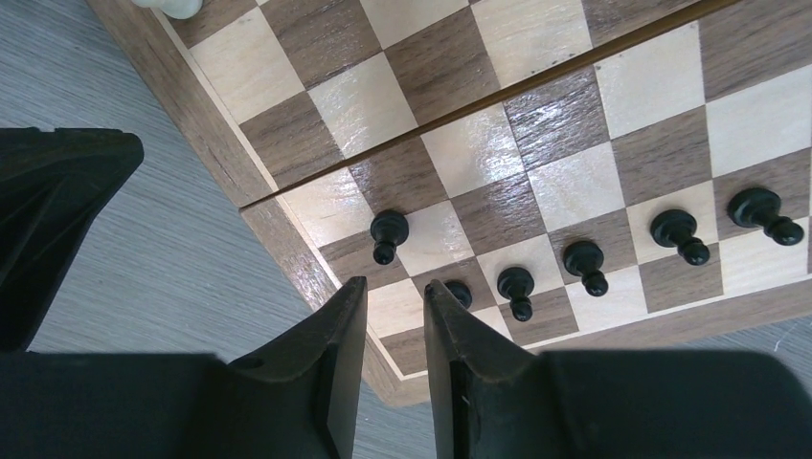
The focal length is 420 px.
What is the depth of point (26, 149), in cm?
9.4
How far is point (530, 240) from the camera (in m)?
0.17
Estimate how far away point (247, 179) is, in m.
0.17
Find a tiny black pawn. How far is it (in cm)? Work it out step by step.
Pixel: (582, 253)
Opposite edges: (568, 272), (600, 267)
Span in pixels = sqrt((600 - 568)^2 + (272 - 267)^2) = 32 px
True span ≈ 1.2 cm
Distance from the camera = focal length * true span / span in pixels = 420 * 1.2 / 32 = 15.8 cm
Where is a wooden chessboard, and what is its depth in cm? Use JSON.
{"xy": [666, 124], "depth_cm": 14.1}
